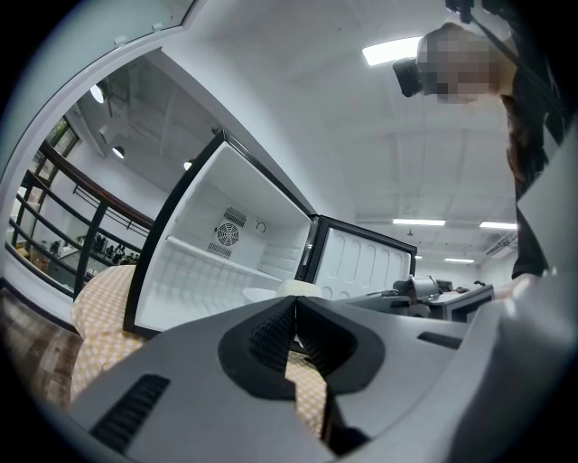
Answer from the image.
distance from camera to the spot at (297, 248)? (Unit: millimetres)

Maybe 474 mm.

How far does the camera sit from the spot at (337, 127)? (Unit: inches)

It's roughly 79.2 in from the lens.

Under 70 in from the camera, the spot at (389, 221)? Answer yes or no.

No

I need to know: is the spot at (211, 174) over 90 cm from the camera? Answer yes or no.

No

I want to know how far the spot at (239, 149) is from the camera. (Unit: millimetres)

The spot at (239, 149) sits about 285 mm away.

